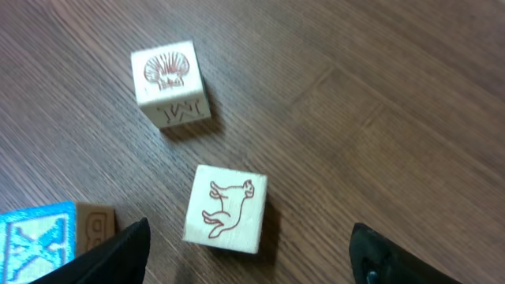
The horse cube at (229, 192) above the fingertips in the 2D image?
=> Yes.
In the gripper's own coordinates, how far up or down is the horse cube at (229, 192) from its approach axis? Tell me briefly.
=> 0.4 inches up in the wrist view.
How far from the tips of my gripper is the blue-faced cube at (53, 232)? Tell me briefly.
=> About 2.9 inches straight-line.
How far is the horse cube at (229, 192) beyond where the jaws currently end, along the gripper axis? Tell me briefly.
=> About 0.5 inches, forward only.
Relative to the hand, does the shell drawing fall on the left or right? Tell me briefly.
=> Hmm, left.
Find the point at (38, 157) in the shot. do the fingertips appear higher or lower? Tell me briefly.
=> The fingertips are lower in the shot.
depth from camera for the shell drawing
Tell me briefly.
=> 4.7 inches.
